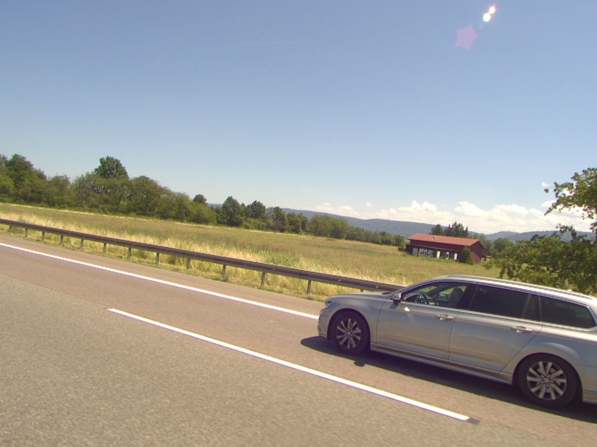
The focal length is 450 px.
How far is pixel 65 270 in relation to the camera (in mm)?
13710

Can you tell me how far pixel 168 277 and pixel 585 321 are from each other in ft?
42.5

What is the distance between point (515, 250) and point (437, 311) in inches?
772

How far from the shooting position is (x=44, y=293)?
30.1 ft

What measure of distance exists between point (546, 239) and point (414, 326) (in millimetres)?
19378

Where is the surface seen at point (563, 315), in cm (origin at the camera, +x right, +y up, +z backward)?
(317, -106, -509)

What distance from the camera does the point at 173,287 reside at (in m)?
13.0

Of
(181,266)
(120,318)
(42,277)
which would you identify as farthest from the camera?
(181,266)

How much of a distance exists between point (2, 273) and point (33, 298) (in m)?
3.71

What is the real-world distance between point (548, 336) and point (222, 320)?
18.2 ft

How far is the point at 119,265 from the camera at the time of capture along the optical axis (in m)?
17.7

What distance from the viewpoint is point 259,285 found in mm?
16723

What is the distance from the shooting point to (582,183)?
60.7 ft

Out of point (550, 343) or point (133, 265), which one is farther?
point (133, 265)

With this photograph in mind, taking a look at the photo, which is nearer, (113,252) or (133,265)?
(133,265)

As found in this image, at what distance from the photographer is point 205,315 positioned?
29.2 ft

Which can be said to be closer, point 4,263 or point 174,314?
point 174,314

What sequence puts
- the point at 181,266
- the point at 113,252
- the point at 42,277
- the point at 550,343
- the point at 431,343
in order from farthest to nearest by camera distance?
the point at 113,252 > the point at 181,266 > the point at 42,277 > the point at 431,343 > the point at 550,343

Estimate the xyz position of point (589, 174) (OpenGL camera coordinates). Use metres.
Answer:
(13.91, 2.26, -20.62)

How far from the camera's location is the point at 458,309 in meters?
5.88

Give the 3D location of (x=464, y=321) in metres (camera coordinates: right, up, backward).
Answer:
(2.19, -1.25, -5.74)

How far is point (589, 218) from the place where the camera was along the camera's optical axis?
18.0 metres

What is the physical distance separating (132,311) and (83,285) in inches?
135
